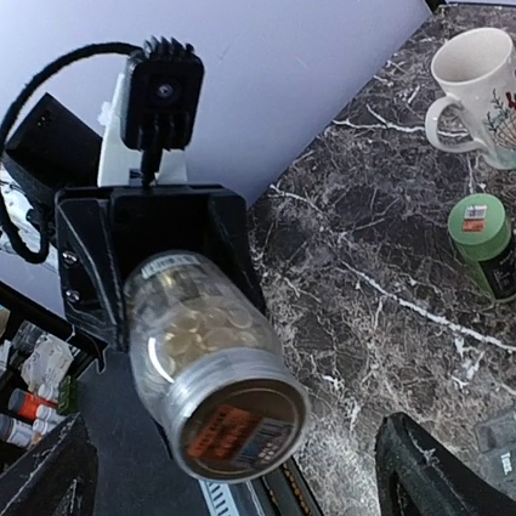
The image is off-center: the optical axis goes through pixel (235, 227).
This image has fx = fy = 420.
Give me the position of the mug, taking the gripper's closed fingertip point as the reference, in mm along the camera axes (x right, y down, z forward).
(261, -237, 277)
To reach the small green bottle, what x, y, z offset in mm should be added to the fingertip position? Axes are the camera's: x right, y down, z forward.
(187, -53, 188)
